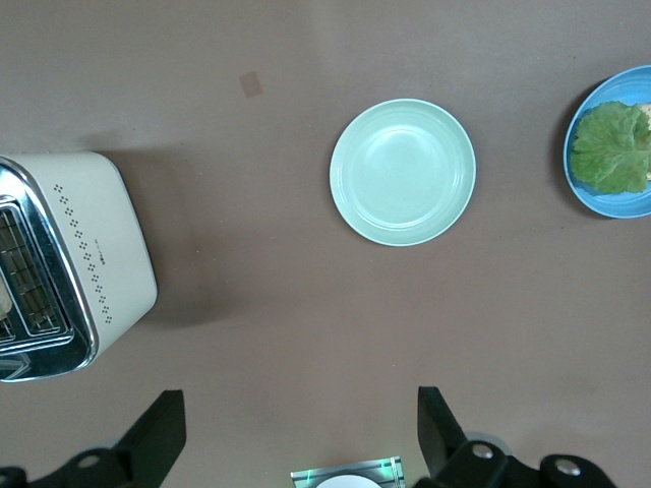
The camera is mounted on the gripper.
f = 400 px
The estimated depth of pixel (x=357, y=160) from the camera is 54.5 centimetres.
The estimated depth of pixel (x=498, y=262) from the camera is 59.1 centimetres.
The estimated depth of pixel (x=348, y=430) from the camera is 67.0 centimetres.
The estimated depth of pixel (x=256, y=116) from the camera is 54.1 centimetres.
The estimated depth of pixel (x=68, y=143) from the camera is 55.2 centimetres.
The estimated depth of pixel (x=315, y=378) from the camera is 64.5 centimetres.
